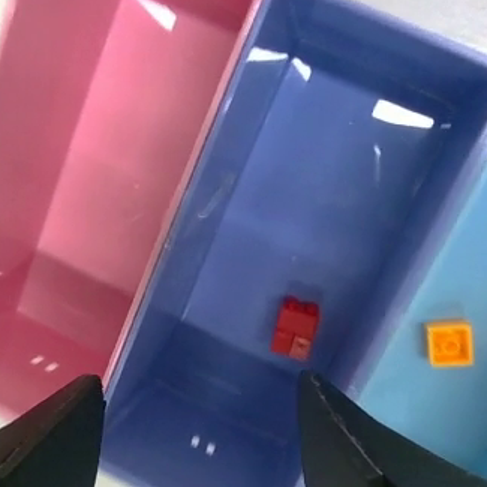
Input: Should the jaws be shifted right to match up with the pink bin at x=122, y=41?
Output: no
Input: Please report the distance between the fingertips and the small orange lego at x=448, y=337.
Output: Close to 12.6 cm.
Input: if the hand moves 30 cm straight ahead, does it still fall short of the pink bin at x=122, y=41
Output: no
